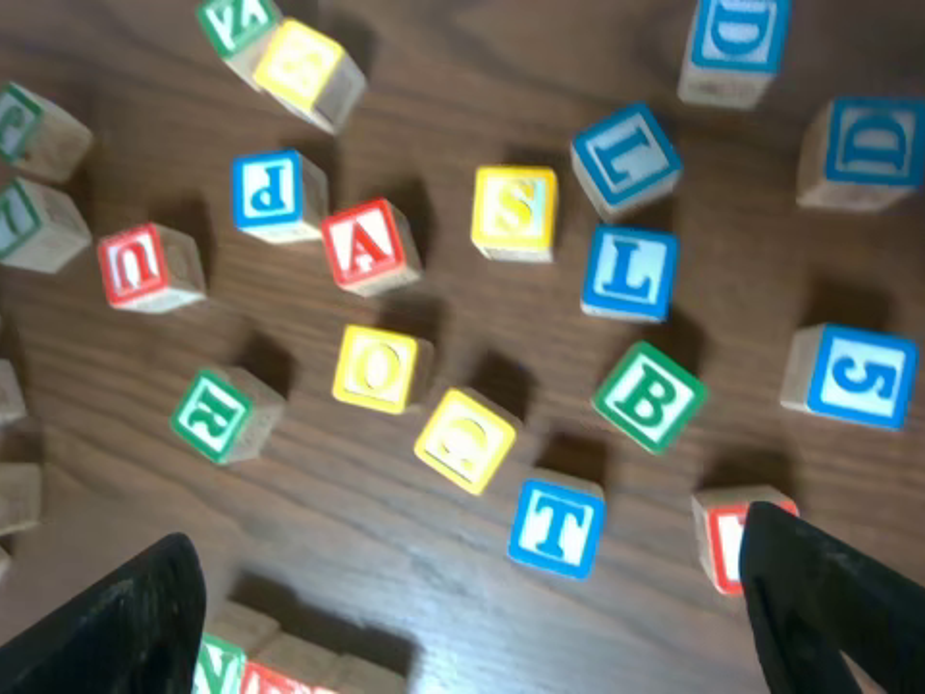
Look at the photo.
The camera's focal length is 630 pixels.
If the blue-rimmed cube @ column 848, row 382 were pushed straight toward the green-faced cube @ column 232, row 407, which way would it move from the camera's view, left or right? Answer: left
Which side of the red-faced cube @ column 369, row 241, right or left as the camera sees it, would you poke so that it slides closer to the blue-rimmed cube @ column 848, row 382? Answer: left
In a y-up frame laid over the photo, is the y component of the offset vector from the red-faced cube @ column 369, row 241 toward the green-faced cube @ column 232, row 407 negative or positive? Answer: negative
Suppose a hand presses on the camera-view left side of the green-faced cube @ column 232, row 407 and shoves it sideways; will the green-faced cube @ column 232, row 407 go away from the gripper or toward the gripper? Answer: toward the gripper
